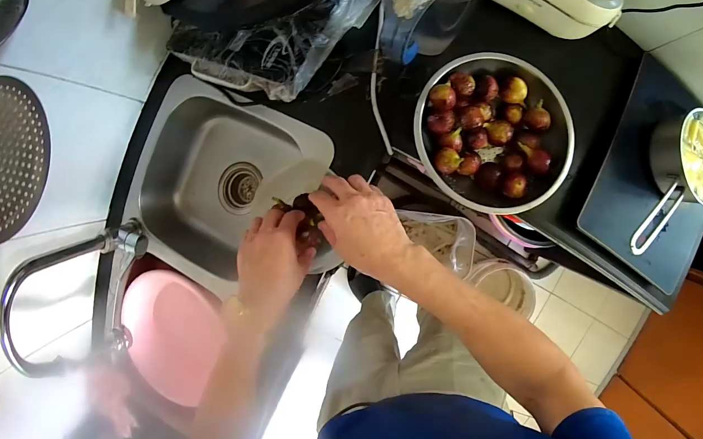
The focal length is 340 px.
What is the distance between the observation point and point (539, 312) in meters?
1.300

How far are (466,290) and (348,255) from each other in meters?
0.138

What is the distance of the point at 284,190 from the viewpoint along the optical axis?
0.525 metres

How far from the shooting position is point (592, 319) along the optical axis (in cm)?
129.6

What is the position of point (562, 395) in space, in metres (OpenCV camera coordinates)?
(0.203, 0.172, 0.257)

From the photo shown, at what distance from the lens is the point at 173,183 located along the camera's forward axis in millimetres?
685

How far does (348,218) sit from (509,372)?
24.9 cm

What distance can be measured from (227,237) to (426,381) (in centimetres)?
49.1

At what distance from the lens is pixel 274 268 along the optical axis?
0.395 m

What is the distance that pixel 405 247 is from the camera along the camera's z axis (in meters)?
0.381

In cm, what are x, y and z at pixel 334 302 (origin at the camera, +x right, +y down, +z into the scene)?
(-7.3, 32.8, 134.6)

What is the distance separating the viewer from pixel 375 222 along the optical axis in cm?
38.9

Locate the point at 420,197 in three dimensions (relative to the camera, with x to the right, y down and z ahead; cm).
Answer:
(24.7, -8.2, 122.9)

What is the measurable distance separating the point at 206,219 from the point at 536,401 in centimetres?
70.6

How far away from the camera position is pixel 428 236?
49.37 inches

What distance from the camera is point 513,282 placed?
130.7 centimetres

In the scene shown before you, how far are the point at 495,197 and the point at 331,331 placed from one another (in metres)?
0.959
